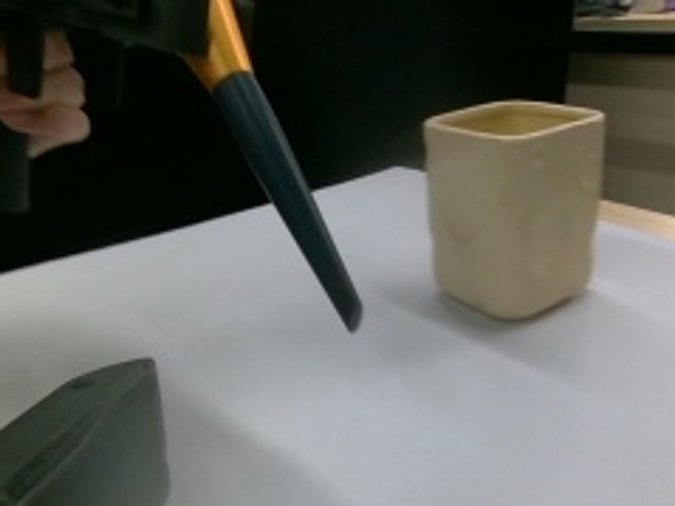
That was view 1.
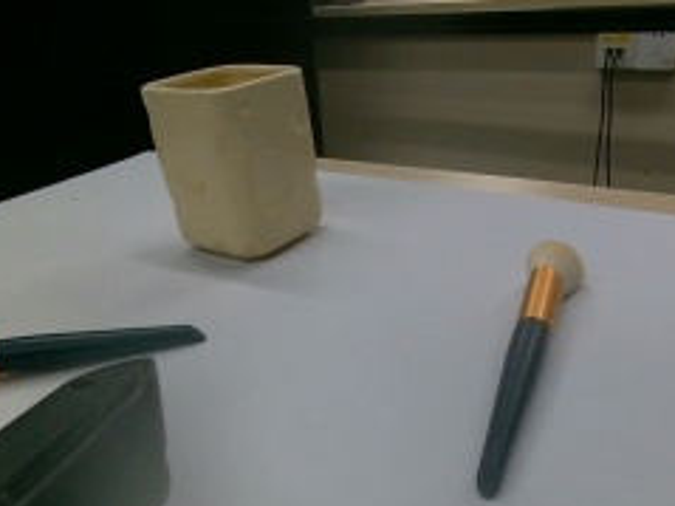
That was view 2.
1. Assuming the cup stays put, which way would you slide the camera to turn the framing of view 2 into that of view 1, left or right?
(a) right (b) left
b
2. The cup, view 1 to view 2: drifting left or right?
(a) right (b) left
b
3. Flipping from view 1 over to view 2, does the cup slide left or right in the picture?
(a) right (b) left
b
